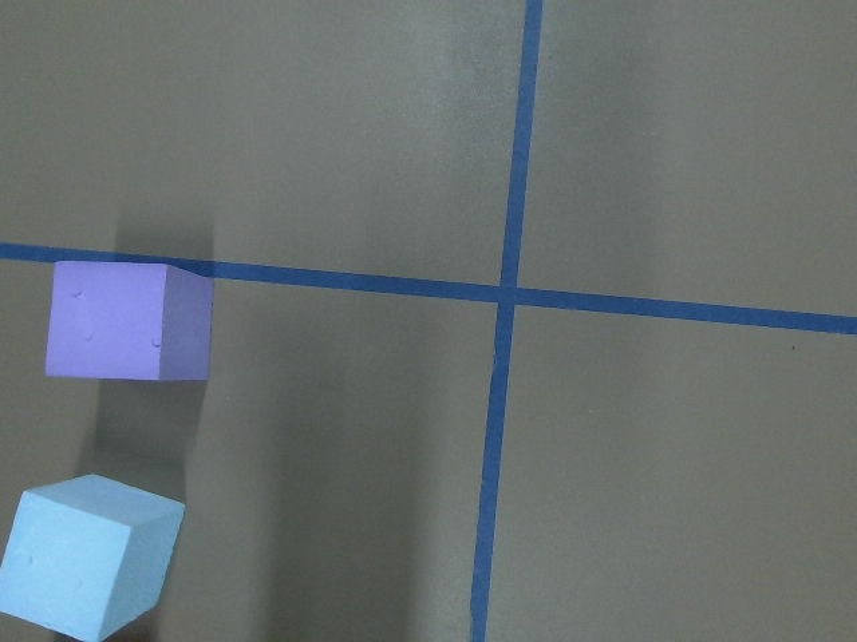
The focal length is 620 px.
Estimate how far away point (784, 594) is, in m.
0.345
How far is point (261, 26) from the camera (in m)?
0.392
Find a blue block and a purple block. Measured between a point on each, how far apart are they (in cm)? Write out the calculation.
Blue block: pixel (94, 538), depth ≈ 30.8 cm
Purple block: pixel (126, 320), depth ≈ 31.8 cm
Gap in the image plane ≈ 11.0 cm
Depth gap = 31.8 - 30.8 = 1.0 cm
Straight-line distance = √(gap in the image plane² + depth gap²) = √(11.0² + 1.0²) = 11.0 cm
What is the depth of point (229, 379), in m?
0.373
